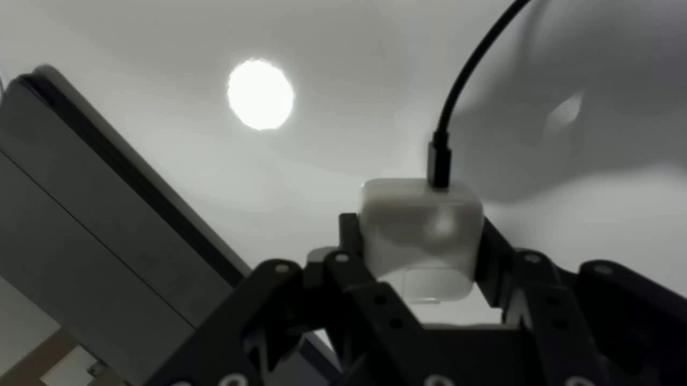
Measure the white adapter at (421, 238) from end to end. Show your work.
Physical span ~ 4.7 cm
Endpoints: (421, 179), (421, 301)
Apparent span = 301 - 179 = 122 px
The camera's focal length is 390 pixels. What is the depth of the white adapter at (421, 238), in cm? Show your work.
Depth = focal length * physical span / apparent span = 390 * 4.7 / 122 = 15.0 cm
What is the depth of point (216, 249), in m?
0.28
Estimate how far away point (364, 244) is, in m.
0.14
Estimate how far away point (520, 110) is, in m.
0.18
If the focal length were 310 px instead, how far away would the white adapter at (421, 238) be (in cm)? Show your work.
Depth = focal length * physical span / apparent span = 310 * 4.7 / 122 = 11.9 cm
